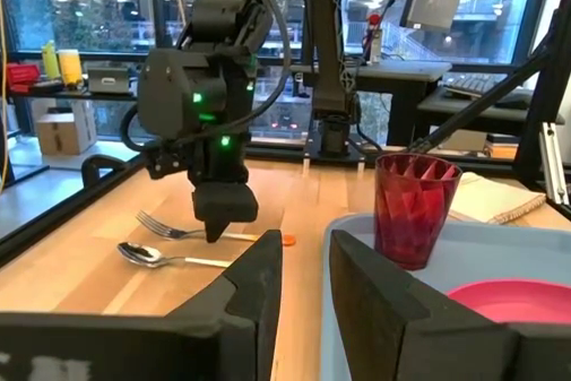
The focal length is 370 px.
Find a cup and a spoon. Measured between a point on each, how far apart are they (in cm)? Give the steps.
Cup: at (418, 181), depth ≈ 36.8 cm
Spoon: at (143, 256), depth ≈ 41.8 cm
Offset in the image plane ≈ 30.8 cm
Depth offset = 41.8 - 36.8 = 5.0 cm
Distance = √(offset in the image plane² + depth offset²) = √(30.8² + 5.0²) = 31.2 cm
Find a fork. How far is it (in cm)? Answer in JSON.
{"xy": [159, 228], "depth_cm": 48.9}
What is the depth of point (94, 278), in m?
0.387
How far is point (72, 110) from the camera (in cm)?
333.4
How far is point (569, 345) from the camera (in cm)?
3.5
